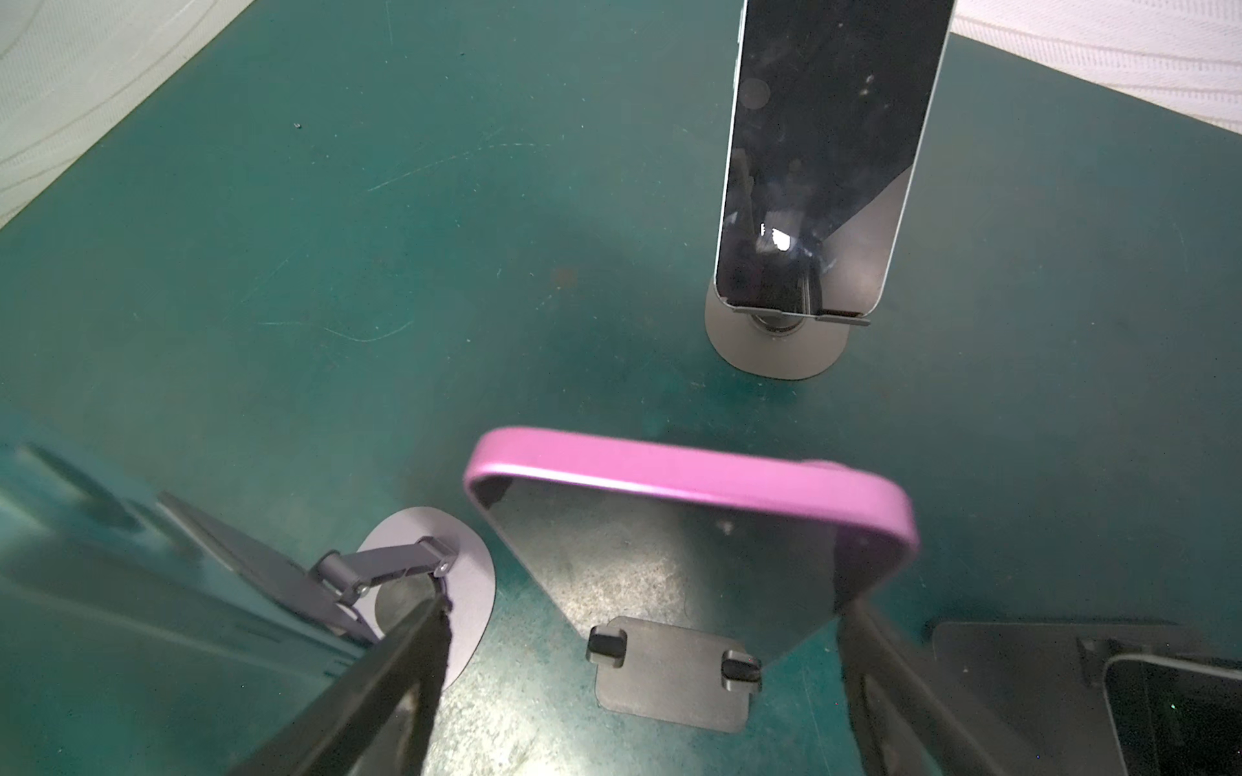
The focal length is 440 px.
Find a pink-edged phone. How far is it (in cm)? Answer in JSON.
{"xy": [731, 545], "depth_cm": 7.0}
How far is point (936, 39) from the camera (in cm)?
15.0
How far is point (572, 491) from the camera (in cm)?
6.5
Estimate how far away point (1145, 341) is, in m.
0.234
